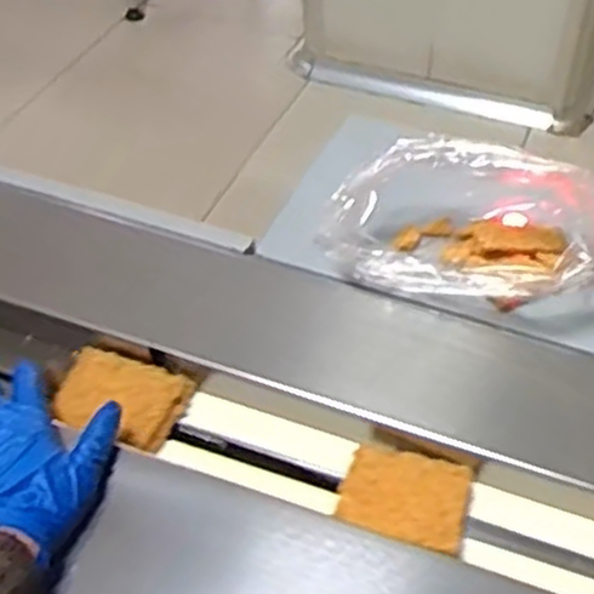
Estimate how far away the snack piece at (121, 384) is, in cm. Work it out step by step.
Endpoints: (62, 379), (180, 418)
Physical span ≈ 9.6 cm
Span in the image = √((180 - 62)² + (418 - 379)²) = 124 px
Focal length ≈ 880 px
Distance from the camera = focal length × physical span / span in the image = 880 × 9.6 / 124 = 68.1 cm
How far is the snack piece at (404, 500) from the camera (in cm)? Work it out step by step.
Endpoints: (341, 481), (467, 515)
Physical span ≈ 9.4 cm
Span in the image = √((467 - 341)² + (515 - 481)²) = 131 px
Distance from the camera = focal length × physical span / span in the image = 880 × 9.4 / 131 = 63.1 cm
